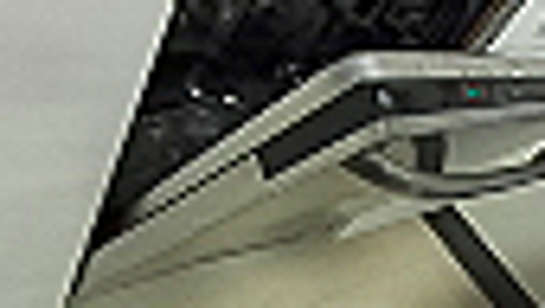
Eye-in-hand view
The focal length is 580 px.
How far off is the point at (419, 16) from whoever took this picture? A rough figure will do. approximately 39 inches
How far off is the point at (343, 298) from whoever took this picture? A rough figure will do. approximately 55 inches
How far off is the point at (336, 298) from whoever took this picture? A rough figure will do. approximately 54 inches
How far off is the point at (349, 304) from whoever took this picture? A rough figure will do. approximately 55 inches
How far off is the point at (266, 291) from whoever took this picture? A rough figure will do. approximately 52 inches
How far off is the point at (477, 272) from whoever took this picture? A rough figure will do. approximately 64 inches
